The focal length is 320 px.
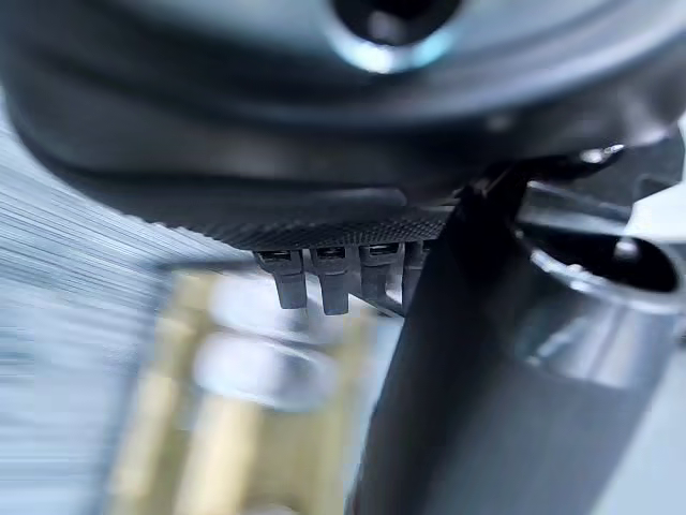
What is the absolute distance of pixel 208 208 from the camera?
2.55 inches

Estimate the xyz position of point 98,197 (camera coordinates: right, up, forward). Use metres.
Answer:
(-0.049, 0.014, 0.061)

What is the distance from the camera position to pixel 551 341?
0.169 feet

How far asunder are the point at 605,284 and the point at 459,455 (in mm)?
40

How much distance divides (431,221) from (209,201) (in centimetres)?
5.0

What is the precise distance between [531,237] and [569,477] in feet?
0.147

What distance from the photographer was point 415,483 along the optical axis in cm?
6.9

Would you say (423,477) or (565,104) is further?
(423,477)

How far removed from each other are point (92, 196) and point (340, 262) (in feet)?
0.222

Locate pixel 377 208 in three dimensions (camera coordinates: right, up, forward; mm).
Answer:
(4, 13, 67)

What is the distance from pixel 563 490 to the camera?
2.39 inches

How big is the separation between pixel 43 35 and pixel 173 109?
1.5 cm

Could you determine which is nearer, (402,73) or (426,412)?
(402,73)

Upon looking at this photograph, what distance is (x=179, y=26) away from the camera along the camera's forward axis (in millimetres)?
37

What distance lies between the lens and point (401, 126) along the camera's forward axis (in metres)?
0.050

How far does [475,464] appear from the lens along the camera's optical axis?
2.42 inches

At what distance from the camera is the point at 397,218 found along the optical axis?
0.247 feet

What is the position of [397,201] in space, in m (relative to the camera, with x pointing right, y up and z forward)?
(0.008, 0.014, 0.066)

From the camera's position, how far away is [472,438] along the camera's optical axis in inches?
2.39
